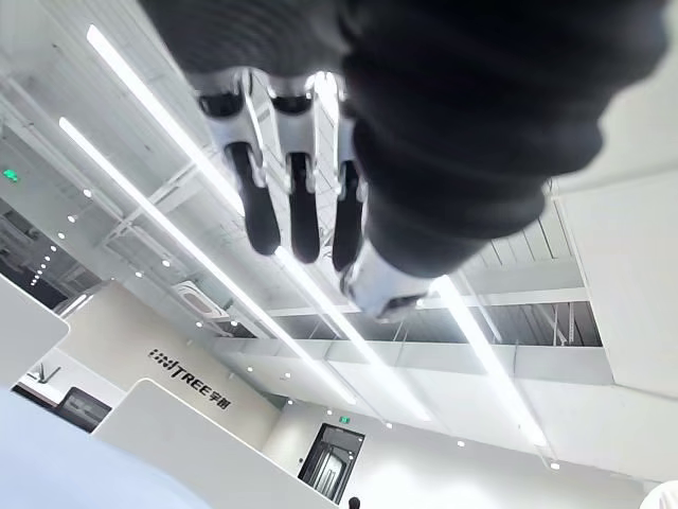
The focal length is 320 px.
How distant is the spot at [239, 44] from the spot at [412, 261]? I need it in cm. 7.6 cm.
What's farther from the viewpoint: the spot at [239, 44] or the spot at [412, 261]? The spot at [412, 261].
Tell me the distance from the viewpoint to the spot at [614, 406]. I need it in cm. 230.8 cm.
